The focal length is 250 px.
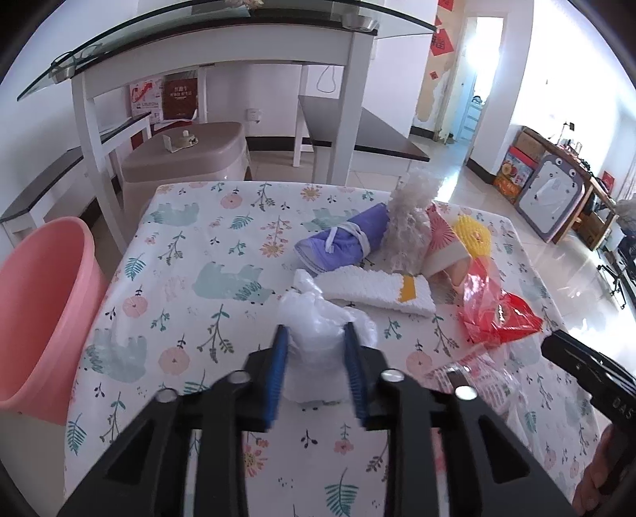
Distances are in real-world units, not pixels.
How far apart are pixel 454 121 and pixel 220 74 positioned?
313.5 cm

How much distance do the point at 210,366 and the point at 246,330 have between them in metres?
0.036

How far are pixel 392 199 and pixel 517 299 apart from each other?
17.0cm

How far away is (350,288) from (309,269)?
43 mm

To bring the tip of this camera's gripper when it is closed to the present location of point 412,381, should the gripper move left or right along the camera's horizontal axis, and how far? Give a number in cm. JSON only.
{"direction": "right", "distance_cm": 3.2}

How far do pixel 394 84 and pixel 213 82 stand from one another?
1.182 metres

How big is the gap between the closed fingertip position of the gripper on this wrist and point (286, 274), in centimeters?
7.9

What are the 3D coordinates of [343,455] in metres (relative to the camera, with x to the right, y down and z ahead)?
(0.016, 0.108, 0.112)

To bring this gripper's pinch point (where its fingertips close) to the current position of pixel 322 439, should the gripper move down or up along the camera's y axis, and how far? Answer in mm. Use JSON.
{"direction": "down", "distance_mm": 64}

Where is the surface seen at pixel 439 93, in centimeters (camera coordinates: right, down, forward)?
(151.2, -218.8, 215.6)

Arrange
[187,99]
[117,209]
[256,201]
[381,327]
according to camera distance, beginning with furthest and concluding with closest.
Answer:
[187,99]
[117,209]
[256,201]
[381,327]

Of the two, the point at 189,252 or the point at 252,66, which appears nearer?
the point at 189,252

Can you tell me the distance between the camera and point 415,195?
19.4 centimetres

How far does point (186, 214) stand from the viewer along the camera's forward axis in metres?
0.234

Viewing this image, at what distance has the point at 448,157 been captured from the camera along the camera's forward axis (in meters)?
2.210

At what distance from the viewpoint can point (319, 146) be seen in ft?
1.726

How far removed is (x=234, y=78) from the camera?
1120 millimetres

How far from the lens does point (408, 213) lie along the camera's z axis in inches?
7.54

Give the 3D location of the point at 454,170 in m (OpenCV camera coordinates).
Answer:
(1.321, -0.957, 1.949)

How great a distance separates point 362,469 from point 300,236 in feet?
0.649

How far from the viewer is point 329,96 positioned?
123.1 cm

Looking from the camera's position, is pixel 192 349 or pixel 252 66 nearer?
pixel 192 349

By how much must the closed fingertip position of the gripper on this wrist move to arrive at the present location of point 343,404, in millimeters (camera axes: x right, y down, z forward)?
(17, 48, 4)

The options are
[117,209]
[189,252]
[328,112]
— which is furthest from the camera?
[328,112]

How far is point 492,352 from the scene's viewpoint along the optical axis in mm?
167

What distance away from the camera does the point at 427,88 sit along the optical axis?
2.129 metres

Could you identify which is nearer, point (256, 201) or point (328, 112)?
point (256, 201)
